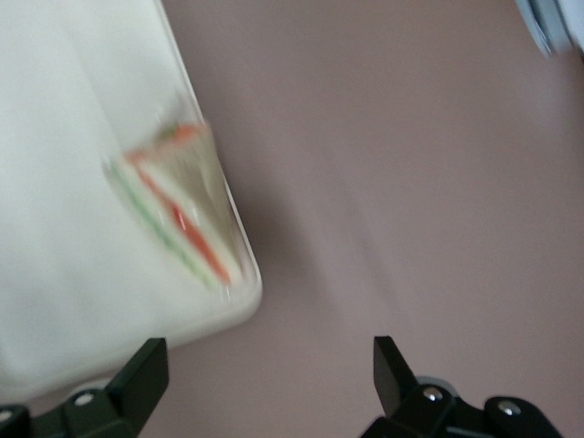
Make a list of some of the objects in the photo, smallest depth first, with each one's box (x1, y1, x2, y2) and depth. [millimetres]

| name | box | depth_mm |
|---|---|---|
| wrapped sandwich | [108, 123, 242, 287] | 224 |
| white plastic tray | [0, 0, 261, 402] | 318 |

